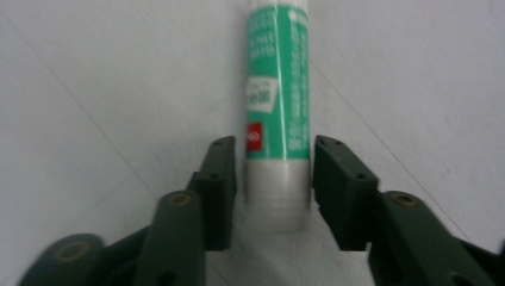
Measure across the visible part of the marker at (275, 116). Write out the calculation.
Actual size ≈ 2.2 cm
Opposite edges: (248, 116), (307, 116)
Size in pixels = 307 - 248 = 59 px
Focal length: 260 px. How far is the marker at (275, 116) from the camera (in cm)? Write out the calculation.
Depth = focal length * actual size / size in pixels = 260 * 2.2 / 59 = 9.7 cm
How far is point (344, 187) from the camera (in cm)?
7.1
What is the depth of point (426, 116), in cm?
11.9
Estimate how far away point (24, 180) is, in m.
0.11
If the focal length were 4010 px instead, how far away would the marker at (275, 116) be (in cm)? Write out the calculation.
Depth = focal length * actual size / size in pixels = 4010 * 2.2 / 59 = 149.5 cm
